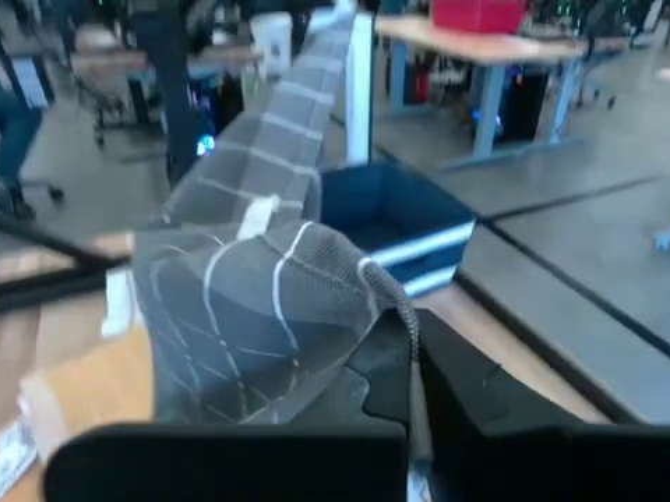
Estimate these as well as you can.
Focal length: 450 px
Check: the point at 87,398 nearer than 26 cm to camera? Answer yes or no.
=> no
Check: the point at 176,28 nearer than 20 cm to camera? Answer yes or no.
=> no
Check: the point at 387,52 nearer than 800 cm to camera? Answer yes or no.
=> yes
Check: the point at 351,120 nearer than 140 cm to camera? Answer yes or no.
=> no
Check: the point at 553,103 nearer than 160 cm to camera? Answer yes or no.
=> no
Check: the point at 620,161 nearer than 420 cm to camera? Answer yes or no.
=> yes
